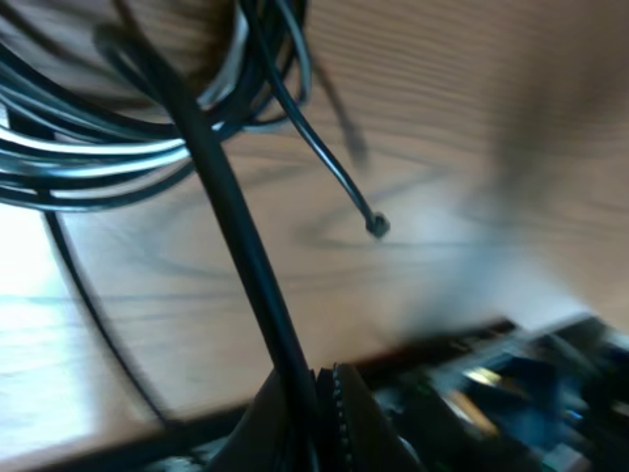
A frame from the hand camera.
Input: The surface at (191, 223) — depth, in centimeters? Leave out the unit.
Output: 20.3
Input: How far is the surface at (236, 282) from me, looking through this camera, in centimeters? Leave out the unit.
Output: 24.2
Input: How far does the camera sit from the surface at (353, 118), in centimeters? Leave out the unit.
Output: 21.6
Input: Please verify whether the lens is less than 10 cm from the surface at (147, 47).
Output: No
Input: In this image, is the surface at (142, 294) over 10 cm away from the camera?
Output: Yes
